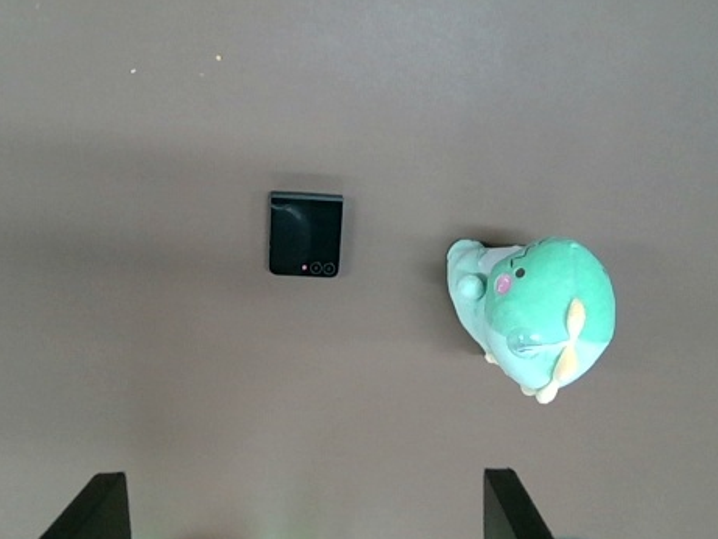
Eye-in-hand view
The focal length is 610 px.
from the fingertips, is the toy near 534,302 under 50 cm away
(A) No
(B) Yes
(B)
